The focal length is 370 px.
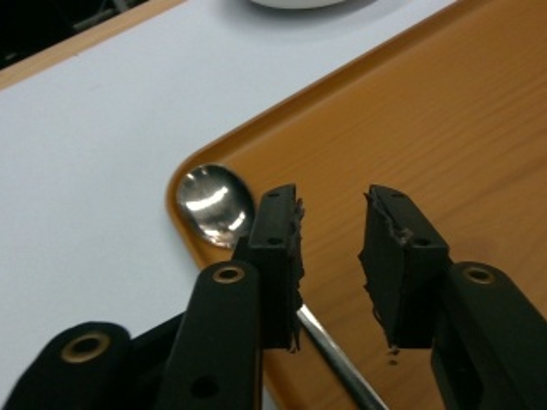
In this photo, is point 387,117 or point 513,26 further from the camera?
point 513,26

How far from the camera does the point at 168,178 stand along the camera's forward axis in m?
0.24

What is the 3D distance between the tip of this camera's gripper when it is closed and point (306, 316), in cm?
7.0

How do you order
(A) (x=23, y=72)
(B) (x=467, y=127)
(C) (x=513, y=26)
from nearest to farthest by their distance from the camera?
(B) (x=467, y=127) < (C) (x=513, y=26) < (A) (x=23, y=72)

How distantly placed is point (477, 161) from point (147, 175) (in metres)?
0.20

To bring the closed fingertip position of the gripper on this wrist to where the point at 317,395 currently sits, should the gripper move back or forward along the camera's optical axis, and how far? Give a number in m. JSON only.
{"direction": "forward", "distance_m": 0.036}

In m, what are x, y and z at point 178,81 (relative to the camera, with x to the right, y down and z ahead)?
(-0.077, -0.101, 0.309)

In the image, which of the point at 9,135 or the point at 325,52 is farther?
the point at 9,135

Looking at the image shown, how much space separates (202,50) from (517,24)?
0.25 metres

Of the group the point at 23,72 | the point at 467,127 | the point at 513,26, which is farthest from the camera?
the point at 23,72

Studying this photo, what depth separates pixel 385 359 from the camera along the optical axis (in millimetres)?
149

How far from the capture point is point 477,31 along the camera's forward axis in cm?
25.5

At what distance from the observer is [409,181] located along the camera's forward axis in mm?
197

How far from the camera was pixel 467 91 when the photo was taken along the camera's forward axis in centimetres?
22.5

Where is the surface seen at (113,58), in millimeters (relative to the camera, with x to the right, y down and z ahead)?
(-149, -137, 356)

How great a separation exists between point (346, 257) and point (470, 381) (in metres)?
0.12

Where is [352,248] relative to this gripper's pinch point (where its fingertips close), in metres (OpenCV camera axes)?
(0.022, 0.014, 0.069)

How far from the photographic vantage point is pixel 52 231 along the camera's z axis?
24.1cm

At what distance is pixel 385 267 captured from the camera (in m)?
0.09

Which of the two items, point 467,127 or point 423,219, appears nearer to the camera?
point 423,219

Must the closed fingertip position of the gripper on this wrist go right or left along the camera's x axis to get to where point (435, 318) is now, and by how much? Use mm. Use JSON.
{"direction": "right", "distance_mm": 18}

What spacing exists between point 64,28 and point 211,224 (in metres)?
1.60

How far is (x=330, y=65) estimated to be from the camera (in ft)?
0.91

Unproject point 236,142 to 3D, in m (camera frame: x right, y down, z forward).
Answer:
(-0.022, -0.039, 0.234)

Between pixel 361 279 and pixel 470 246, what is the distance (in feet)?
0.17

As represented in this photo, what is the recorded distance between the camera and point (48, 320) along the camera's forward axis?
203 mm

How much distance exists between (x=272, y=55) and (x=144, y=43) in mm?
140
